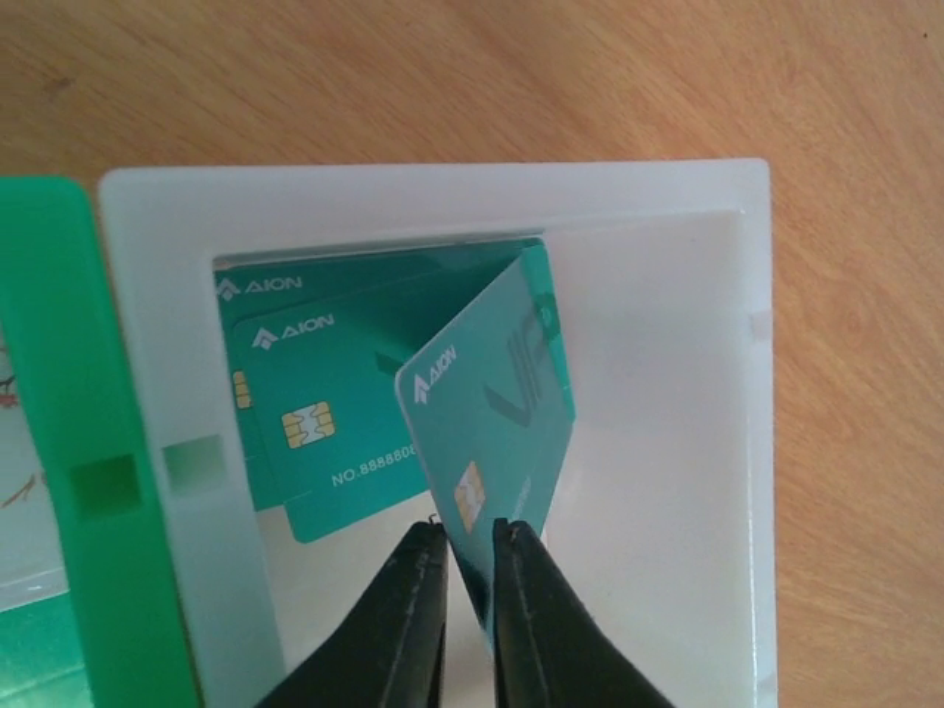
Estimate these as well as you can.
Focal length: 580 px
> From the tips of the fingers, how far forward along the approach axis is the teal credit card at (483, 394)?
29 mm along the approach axis.
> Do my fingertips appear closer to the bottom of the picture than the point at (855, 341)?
Yes.
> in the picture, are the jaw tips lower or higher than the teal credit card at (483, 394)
In the picture, the jaw tips appear lower than the teal credit card at (483, 394).
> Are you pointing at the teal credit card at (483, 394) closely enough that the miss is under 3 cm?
yes
